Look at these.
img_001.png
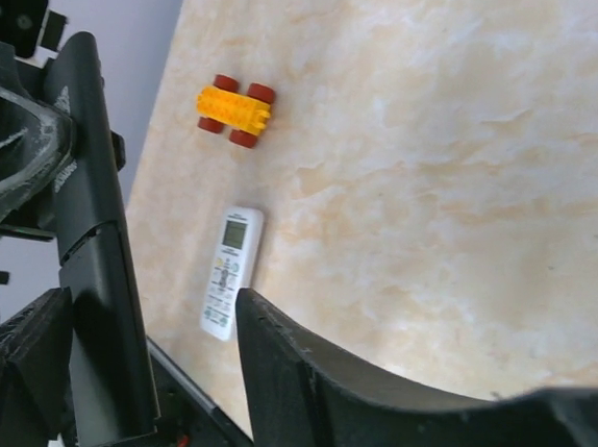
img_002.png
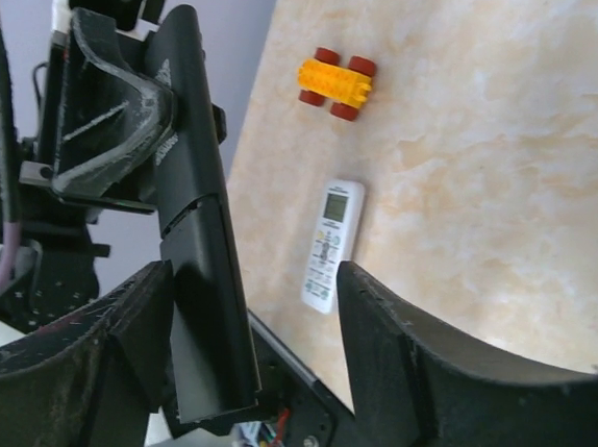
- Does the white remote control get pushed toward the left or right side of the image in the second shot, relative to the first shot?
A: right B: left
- A
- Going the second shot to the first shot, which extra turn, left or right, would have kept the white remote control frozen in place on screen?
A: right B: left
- B
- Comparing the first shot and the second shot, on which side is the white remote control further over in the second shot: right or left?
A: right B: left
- A
